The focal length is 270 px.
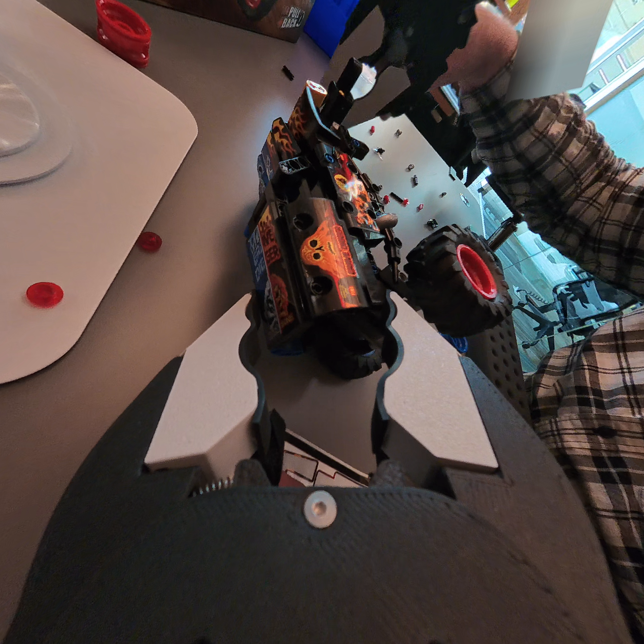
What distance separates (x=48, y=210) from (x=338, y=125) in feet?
0.53

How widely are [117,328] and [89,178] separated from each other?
0.09m

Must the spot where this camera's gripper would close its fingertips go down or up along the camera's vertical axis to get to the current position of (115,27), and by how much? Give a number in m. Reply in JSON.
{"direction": "up", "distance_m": 0.179}

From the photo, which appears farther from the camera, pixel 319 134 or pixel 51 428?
pixel 319 134

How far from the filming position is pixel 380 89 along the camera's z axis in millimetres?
271

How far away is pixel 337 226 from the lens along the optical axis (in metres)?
0.12

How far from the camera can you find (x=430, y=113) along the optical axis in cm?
140.9

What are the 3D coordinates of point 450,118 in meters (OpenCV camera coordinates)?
(0.688, -1.089, 1.449)

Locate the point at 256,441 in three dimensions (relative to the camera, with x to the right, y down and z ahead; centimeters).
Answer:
(-1.8, 3.2, 7.3)

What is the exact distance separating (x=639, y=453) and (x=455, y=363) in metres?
0.31

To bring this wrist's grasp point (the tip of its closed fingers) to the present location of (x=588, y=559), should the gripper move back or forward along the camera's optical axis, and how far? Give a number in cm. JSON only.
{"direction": "back", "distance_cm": 10.5}

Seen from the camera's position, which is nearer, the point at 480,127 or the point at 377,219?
the point at 377,219

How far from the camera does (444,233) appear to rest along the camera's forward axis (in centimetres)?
13.1

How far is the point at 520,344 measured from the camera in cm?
252.5

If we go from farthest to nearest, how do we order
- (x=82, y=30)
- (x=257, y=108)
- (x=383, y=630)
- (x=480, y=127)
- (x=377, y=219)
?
(x=480, y=127) → (x=257, y=108) → (x=82, y=30) → (x=377, y=219) → (x=383, y=630)

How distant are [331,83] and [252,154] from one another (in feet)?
0.33

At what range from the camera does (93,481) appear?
0.187ft

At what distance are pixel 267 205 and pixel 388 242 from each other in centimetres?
6.7

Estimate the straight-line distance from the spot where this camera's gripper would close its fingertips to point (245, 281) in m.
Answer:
0.06

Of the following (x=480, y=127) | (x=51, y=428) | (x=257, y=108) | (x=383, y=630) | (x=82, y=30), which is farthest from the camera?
(x=480, y=127)

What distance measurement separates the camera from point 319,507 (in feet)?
0.17

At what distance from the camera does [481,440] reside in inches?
2.55

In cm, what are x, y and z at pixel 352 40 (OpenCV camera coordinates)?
(2.9, -26.5, 25.4)

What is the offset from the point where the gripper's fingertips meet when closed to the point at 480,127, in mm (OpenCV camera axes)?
(198, -228, 187)

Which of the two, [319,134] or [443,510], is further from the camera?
[319,134]

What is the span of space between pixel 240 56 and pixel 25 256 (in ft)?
1.01

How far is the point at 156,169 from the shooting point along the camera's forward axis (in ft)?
0.57
